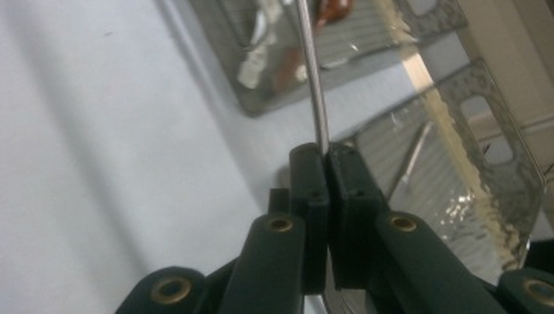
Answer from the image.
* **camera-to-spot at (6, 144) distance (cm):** 15.4
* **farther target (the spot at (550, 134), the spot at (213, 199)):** spot at (550, 134)
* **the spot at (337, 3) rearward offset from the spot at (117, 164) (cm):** 13.0
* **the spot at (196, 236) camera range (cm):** 19.1
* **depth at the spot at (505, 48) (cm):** 130.0
